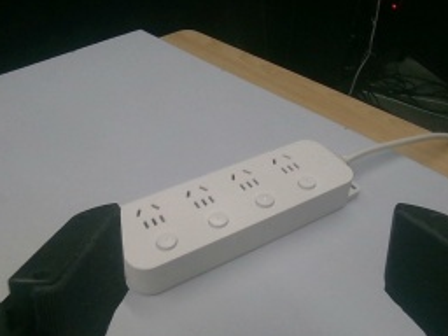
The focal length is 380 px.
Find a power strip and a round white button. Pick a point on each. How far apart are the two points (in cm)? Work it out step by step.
Power strip: at (202, 223), depth ≈ 27.8 cm
Round white button: at (165, 240), depth ≈ 26.6 cm
Offset across the image ≈ 2.8 cm
Depth offset = 27.8 - 26.6 = 1.2 cm
Distance = sqrt(offset across the image^2 + depth offset^2) = sqrt(2.8^2 + 1.2^2) = 3.0 cm
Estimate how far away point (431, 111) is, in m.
1.700
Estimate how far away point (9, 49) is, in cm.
57.5
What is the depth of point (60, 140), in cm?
40.5
